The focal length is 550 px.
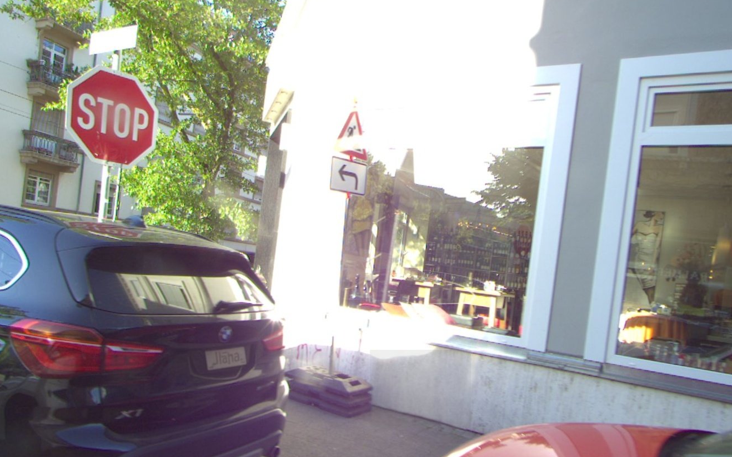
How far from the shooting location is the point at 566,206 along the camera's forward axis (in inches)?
195

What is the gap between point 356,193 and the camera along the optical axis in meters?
5.54

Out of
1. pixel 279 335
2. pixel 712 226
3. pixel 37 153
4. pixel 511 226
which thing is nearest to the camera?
pixel 279 335

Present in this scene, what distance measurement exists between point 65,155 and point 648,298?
28.8 metres

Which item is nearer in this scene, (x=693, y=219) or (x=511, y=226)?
(x=693, y=219)

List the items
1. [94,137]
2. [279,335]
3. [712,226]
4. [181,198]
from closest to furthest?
[279,335]
[94,137]
[712,226]
[181,198]

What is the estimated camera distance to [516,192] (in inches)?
430

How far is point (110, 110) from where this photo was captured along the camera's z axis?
5367 mm

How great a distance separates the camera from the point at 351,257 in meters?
6.39

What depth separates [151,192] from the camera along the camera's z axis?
39.1 feet

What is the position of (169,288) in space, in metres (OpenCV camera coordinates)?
(-0.98, 0.29, 2.69)

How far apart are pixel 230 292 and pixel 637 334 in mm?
7121

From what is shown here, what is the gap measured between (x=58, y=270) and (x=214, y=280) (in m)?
0.81

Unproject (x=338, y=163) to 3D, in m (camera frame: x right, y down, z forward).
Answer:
(-0.27, -0.59, 5.30)

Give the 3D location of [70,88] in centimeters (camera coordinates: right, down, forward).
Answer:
(-271, -122, 510)

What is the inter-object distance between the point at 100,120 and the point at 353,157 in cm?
244

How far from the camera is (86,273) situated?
2411 millimetres

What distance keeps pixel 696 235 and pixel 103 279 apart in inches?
358

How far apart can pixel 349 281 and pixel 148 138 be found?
263 centimetres

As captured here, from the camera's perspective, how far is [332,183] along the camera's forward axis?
5.25 meters

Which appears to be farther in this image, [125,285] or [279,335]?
[279,335]

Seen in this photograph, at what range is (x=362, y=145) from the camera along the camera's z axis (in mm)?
5638

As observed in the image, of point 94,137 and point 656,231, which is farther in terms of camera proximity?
point 656,231
